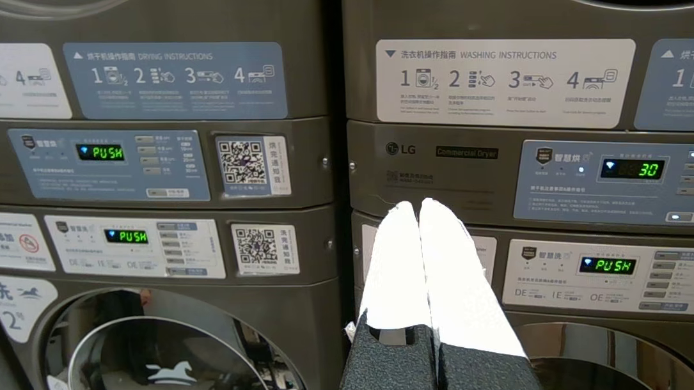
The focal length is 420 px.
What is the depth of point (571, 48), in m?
0.455
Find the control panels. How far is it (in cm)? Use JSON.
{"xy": [644, 182], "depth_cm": 50.9}
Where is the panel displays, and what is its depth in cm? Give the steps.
Position in the image: (100, 151)
Edges: (77, 152), (123, 152)
Apparent span = 123 - 77 = 46 px
Actual span: about 6.8 cm
Distance = focal length * actual span / apparent span = 420 * 6.8 / 46 = 62.1 cm
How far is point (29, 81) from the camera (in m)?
0.555
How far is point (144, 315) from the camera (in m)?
0.733
